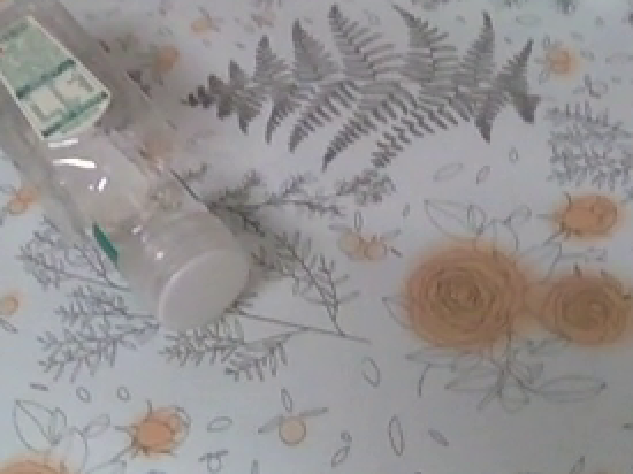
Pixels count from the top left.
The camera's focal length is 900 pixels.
### how far away is the surface at column 408, row 217 from the camera in this shot
A rough figure will do.
14 in.

### The surface at column 238, row 401 — depth? A rough figure will do.
13 in.

### Please report the distance between the lens and the surface at column 5, row 37. A rough figure will do.
14 in.

### Give me the range from the camera to the surface at column 611, row 54. A rough figure will do.
15 in.

### Find the distance between the surface at column 463, row 373 and the surface at column 238, row 401. A rough figure will do.
3 in.

### Roughly how far is the surface at column 5, row 37 from the surface at column 139, row 192 in the actual scene? A rough figure will do.
4 in.

